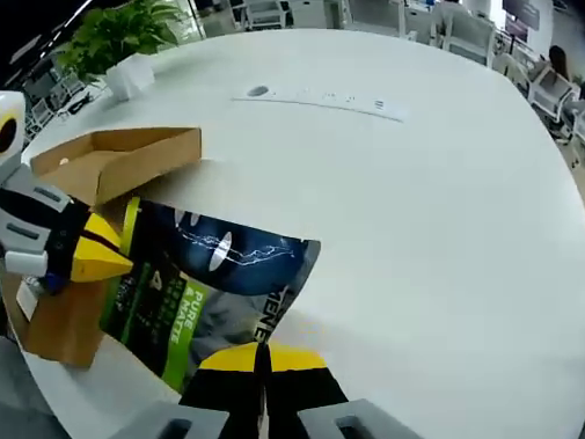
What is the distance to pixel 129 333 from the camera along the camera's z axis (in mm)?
139

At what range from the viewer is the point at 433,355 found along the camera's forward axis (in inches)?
6.02

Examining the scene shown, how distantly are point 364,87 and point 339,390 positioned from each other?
0.45 metres

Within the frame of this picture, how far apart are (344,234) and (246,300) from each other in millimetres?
124

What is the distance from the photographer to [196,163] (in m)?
0.30

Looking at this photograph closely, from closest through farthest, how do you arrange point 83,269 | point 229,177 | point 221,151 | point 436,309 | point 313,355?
point 313,355 < point 83,269 < point 436,309 < point 229,177 < point 221,151

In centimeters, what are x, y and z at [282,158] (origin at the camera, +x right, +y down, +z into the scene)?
(-1.2, -7.4, 29.0)

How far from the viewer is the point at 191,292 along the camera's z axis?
0.14 metres

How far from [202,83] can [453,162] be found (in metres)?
0.52

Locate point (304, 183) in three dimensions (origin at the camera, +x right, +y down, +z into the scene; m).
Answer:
(0.013, -0.039, 0.263)

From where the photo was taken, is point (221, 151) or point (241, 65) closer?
point (221, 151)

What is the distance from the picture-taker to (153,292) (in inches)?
5.62

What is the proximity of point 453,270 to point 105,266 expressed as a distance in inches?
11.22

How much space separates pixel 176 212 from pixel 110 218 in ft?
0.64

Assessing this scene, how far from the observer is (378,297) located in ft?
0.61

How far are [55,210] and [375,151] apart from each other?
0.33 m

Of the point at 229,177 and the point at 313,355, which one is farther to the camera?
the point at 229,177

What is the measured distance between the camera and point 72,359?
0.438 ft

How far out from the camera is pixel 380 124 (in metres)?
0.31

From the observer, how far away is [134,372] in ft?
0.52

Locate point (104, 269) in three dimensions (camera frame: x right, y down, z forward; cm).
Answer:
(-12.5, 3.2, 12.6)

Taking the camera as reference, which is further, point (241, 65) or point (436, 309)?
point (241, 65)

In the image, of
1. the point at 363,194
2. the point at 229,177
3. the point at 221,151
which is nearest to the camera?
the point at 363,194
